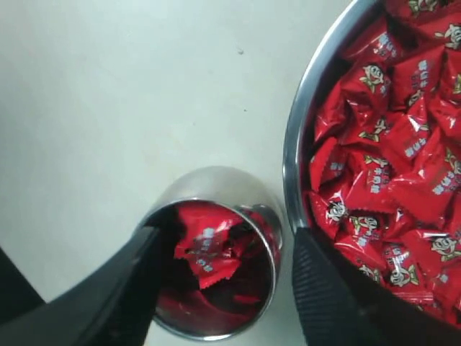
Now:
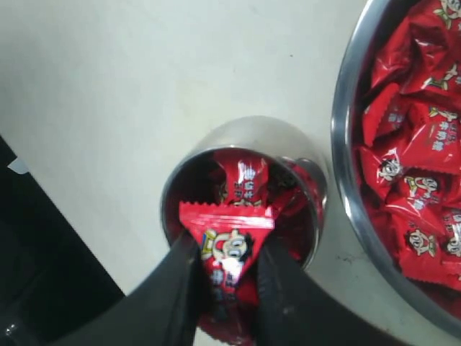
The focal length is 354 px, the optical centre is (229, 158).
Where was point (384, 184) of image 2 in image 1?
[332, 224]
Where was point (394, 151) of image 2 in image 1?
[339, 194]
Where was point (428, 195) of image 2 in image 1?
[369, 233]
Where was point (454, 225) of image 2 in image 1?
[394, 258]
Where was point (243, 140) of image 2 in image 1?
[204, 193]
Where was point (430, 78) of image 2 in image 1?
[363, 132]
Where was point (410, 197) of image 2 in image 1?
[354, 235]
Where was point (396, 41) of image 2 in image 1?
[332, 101]
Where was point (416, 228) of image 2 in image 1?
[362, 263]
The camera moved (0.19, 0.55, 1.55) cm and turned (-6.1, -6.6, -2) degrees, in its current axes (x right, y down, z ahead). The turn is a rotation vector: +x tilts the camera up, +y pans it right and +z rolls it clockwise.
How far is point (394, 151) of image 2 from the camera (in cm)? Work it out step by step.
In image 1: (339, 194)
Lens distortion: small
Corrected for the turn = (339, 194) rotated by (6.1, 6.6, 2) degrees = (384, 162)
Parallax in y = 162 - 151 = 11 px
Pixels from centre = 162 - 158 = 4 px
Depth = (focal length * move down - pixels from centre * move ahead) / parallax = (354 * 0.55 - 4 * 1.55) / 11 = (194.7 - 6.2) / 11 = 188.5 / 11 = 17.1 cm
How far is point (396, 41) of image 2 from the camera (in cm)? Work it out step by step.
In image 1: (332, 101)
Lens distortion: small
Corrected for the turn = (332, 101) rotated by (6.1, 6.6, 2) degrees = (384, 63)
Parallax in y = 63 - 41 = 22 px
Pixels from centre = 63 - 158 = -95 px
Depth = (focal length * move down - pixels from centre * move ahead) / parallax = (354 * 0.55 - (-95) * 1.55) / 22 = (194.7 - (-147.25)) / 22 = 341.95 / 22 = 15.5 cm
